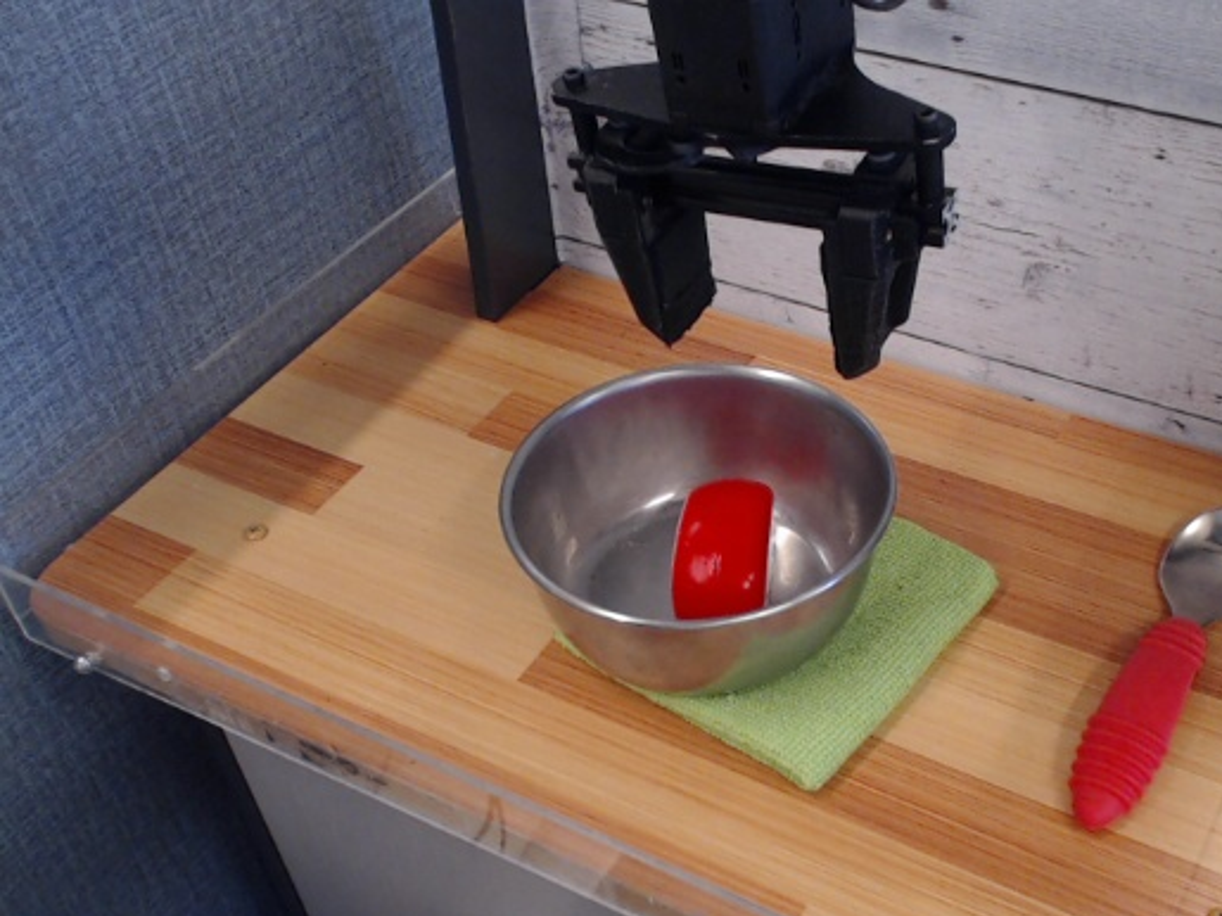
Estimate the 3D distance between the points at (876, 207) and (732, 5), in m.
0.053
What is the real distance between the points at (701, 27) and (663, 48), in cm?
1.2
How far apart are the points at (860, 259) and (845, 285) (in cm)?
0.9
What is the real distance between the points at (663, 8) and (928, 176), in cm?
6.8
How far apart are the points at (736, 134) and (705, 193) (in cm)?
2.9
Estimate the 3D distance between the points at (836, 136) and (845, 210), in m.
0.016
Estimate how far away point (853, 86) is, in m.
0.332
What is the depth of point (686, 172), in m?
0.351
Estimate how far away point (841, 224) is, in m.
0.327
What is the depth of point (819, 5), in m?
0.327
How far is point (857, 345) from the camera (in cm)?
35.3
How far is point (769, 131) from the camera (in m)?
0.323
